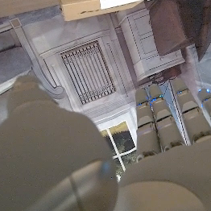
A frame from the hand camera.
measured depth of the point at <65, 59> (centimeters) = 69.5
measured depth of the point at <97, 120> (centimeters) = 74.9
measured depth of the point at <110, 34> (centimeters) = 66.3
